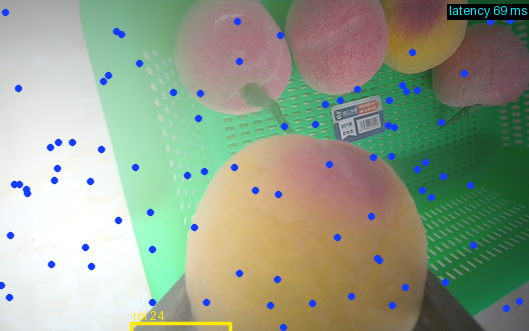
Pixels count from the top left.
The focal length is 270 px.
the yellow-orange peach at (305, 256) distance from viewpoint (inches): 3
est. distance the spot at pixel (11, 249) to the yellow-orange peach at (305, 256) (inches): 9
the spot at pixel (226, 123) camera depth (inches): 8
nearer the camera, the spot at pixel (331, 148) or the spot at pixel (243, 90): spot at pixel (331, 148)
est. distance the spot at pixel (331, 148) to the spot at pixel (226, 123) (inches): 6
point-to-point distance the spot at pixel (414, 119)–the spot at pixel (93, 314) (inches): 12
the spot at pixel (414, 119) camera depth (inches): 10
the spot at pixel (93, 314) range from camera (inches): 9
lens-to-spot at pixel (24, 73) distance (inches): 8
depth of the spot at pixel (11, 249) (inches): 8
